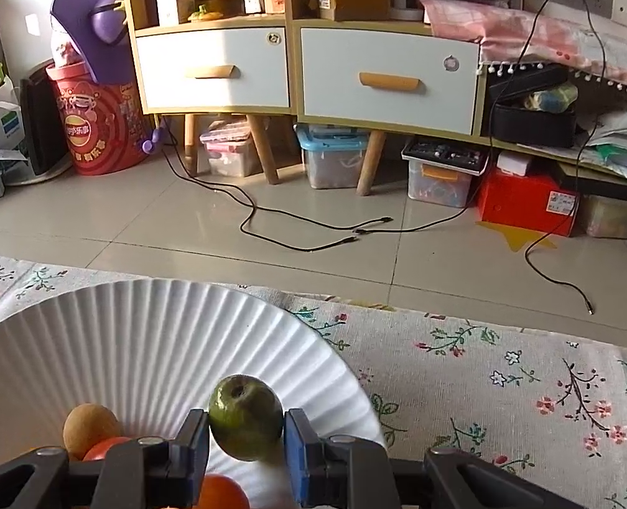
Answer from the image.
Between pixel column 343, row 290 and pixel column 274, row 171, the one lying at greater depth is pixel column 274, row 171.
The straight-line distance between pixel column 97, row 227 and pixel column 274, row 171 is 439mm.
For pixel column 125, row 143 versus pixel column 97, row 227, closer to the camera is pixel column 97, row 227.
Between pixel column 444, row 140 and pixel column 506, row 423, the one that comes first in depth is pixel column 506, row 423.
